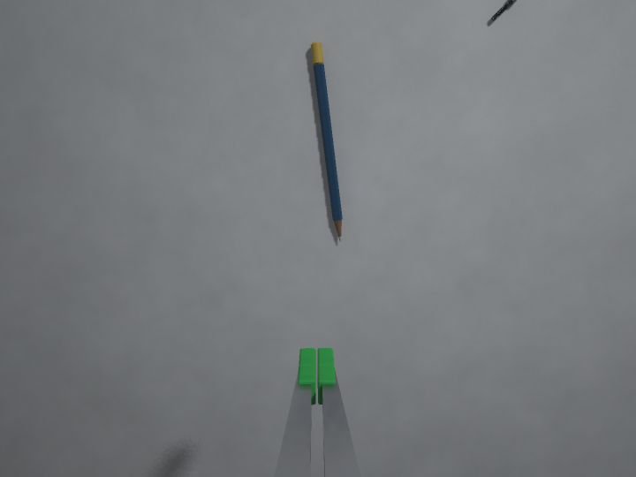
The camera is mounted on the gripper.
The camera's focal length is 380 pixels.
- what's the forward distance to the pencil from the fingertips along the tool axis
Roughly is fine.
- Something like 5 inches.
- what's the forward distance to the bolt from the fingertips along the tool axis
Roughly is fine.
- Something like 5 inches.
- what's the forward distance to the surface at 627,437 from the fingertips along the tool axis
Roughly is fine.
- Something like 5 inches.
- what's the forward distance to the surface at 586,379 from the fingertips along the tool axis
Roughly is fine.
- Something like 5 inches.
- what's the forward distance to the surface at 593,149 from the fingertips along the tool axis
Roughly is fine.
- Something like 5 inches.
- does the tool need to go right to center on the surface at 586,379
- Yes.
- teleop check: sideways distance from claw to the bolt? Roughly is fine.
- Probably 5 inches to the right.
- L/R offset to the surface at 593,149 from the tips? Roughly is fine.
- 8 inches to the right to line up with the surface at 593,149.
